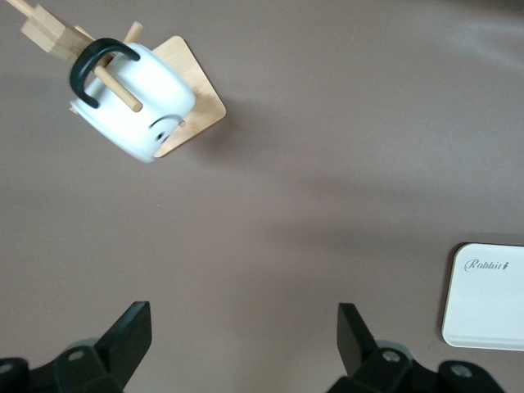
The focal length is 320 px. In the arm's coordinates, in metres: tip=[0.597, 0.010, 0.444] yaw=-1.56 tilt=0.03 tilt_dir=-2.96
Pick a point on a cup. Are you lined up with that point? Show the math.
Cup: pixel (154, 85)
Going straight down, the gripper lands at: (258, 205)
Gap right in the image ≈ -0.088 m
Gap up in the image ≈ 0.155 m
Image right, in the arm's axes = (cos(yaw), sin(yaw)) = (cos(-1.56), sin(-1.56)) = (0.011, -1.000)
Image up, in the arm's axes = (-sin(yaw), cos(yaw)) = (1.000, 0.011)
Move = gap right × image right + gap up × image up = -0.088 × (0.011, -1.000) + 0.155 × (1.000, 0.011) = (0.154, 0.090) m
Target = tip + move = (0.597, 0.010) + (0.154, 0.090) = (0.751, 0.100) m
Length of the move = √(0.154² + 0.090²) = 0.178 m
Lined up (within 0.02 m)? 0.178 ≥ 0.02, so no
